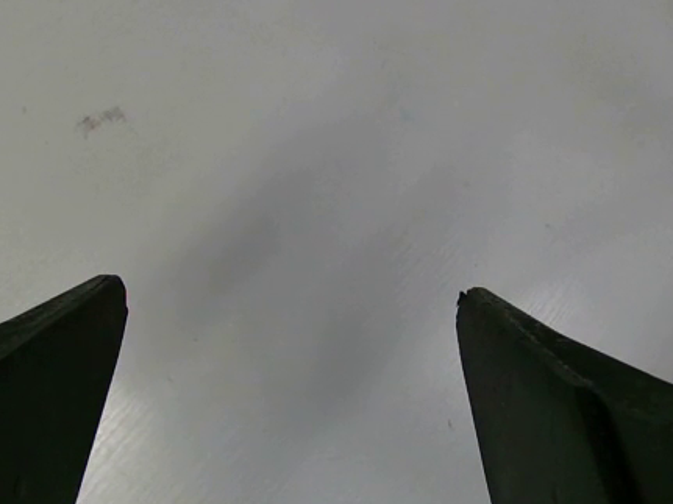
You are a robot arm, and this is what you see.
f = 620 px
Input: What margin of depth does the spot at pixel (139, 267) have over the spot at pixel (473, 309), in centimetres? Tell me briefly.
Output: Just about 20.7 centimeters.
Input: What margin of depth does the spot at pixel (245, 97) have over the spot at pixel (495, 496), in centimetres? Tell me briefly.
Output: Just about 25.0 centimeters.
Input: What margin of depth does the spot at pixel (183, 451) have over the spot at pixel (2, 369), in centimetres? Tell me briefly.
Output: Just about 24.4 centimeters.
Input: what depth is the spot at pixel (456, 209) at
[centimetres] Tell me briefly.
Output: About 39.7 centimeters.
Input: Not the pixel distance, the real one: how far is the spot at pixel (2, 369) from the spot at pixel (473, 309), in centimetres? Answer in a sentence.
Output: My estimate is 9.2 centimeters.
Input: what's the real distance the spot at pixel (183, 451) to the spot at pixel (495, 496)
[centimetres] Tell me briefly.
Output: roughly 25.2 centimeters
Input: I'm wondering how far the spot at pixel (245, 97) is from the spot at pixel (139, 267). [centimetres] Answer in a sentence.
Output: The distance is about 12.1 centimeters.
